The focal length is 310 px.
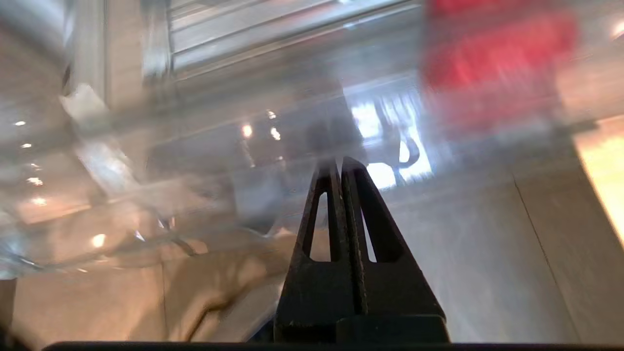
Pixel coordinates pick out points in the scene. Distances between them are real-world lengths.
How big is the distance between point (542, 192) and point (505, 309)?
0.36 m

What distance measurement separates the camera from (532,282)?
34.96 inches

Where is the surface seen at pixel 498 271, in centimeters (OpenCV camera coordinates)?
(53.9, 27.8, 91.2)

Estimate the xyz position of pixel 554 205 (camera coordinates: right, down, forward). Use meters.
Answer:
(0.717, 0.087, 0.929)

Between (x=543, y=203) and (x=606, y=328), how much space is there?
352 mm

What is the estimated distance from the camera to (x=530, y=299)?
0.88 m

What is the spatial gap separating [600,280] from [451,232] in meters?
0.40

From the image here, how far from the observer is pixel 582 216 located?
2.981ft

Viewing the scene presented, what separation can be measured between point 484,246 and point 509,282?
0.376 feet

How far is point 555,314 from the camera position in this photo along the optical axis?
0.86 metres

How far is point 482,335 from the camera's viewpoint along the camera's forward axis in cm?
87.4

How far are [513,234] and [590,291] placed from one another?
232 millimetres

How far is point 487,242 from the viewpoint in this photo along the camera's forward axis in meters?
0.94

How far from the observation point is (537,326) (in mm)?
858

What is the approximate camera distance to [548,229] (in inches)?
36.05

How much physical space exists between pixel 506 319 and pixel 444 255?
0.23 meters

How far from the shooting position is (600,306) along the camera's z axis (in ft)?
2.77

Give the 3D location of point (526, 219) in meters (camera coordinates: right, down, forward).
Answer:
(0.637, 0.129, 0.935)
